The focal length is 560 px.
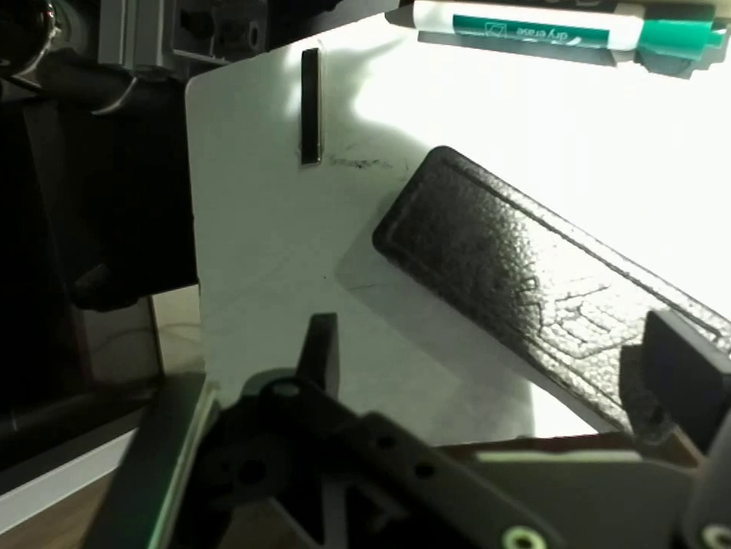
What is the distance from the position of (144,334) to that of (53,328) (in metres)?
0.20

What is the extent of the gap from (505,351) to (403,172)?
0.09 meters

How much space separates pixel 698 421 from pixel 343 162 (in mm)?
182

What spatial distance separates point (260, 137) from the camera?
0.28 m

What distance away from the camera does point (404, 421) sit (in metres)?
0.24

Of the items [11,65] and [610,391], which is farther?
[11,65]

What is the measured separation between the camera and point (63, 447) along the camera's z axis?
1.05m

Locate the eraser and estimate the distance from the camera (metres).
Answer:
(470, 243), 0.208 metres

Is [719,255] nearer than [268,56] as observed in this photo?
Yes

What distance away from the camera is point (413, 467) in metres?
0.09

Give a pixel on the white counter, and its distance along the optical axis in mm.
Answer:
(256, 229), 277 mm

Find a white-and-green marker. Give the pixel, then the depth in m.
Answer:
(545,30), 0.222 m

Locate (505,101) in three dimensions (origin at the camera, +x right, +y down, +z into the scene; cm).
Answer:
(6.0, -7.4, 23.6)

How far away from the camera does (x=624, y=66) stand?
0.22m

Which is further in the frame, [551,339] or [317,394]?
[551,339]

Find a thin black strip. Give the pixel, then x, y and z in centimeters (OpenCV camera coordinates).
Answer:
(311,106), at (-2.6, -8.0, 26.8)

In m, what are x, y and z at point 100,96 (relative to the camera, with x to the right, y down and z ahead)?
(-0.152, -0.102, 0.329)

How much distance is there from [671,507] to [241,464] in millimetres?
78

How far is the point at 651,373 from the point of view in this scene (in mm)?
153

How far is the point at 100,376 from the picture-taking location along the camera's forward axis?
1.38 metres

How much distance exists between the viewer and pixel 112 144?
350mm
